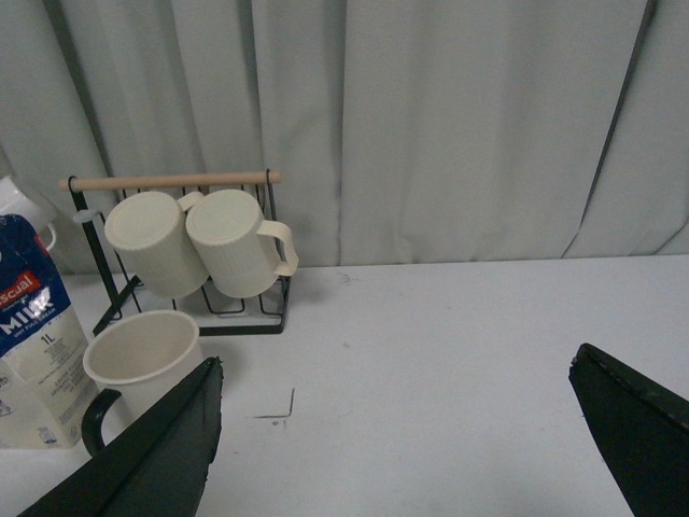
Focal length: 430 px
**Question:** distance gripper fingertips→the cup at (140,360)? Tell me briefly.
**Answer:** Straight-line range from the fingertips to the cup at (140,360): 38.7cm.

